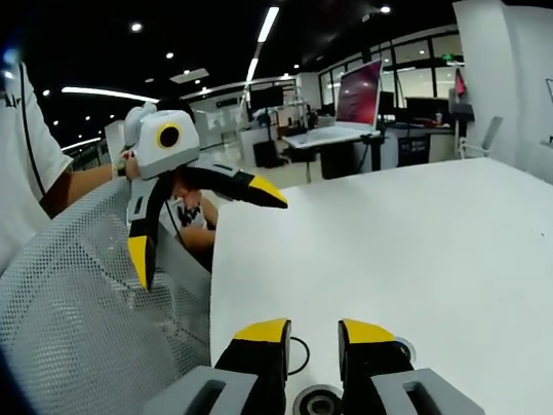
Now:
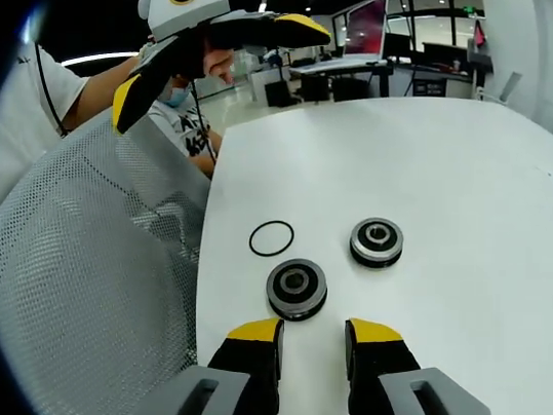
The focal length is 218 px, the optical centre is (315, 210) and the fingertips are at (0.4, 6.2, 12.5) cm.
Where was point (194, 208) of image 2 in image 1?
[194, 301]
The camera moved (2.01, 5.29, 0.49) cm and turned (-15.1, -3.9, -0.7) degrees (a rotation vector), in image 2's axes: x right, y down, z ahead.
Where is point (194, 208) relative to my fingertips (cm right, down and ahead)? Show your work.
In image 1: (194, 301)
Lens distortion: too large to triangulate
Estimated depth ≈ 26.0 cm
Right of the camera ≈ -16.1 cm
Down from the camera ≈ -0.4 cm
Offset = (right, down, depth) - fingertips = (-16.1, -0.4, 26.0) - (0.4, 6.2, 12.5) = (-16.5, -6.6, 13.5) cm
Between the fingers? no
